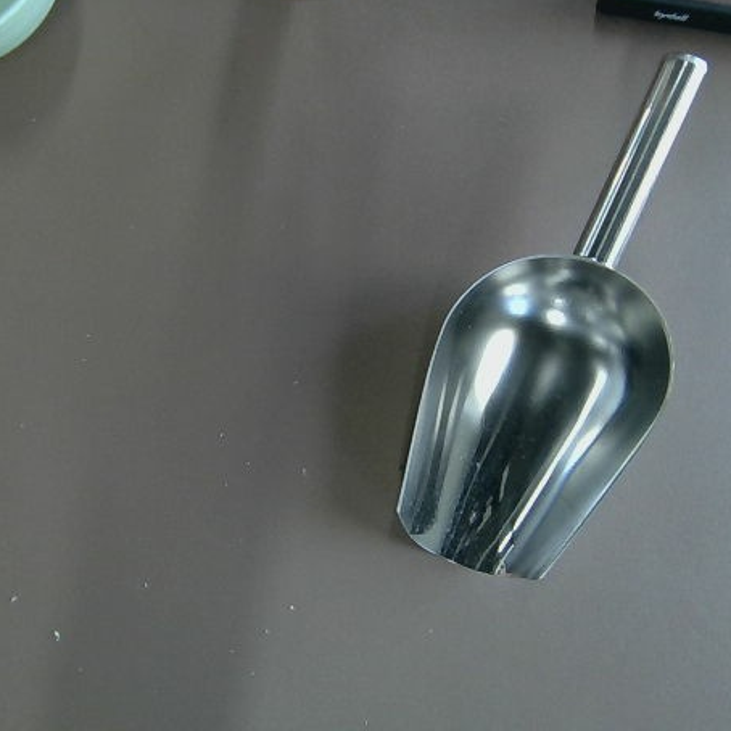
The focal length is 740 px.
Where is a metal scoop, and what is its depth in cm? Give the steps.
Pixel: (546, 384)
Edges: (507, 264), (669, 378)
Apparent size = √((669 - 507)² + (378 - 264)²) = 198 px
True size ≈ 8.1 cm
Distance = focal length × true size / apparent size = 740 × 8.1 / 198 = 30.3 cm
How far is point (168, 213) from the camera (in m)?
0.370
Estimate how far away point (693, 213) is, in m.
0.353
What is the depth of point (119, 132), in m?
0.376
